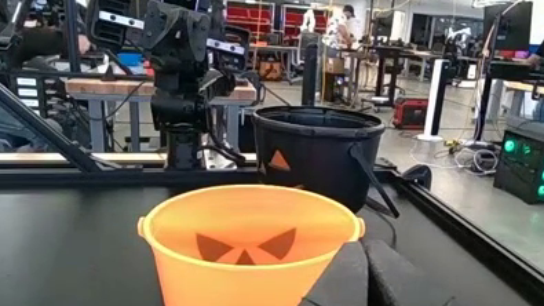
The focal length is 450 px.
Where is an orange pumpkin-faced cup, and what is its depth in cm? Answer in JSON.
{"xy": [247, 241], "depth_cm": 38.0}
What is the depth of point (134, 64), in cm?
225.2
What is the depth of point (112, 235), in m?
0.520
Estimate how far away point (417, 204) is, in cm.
69.6
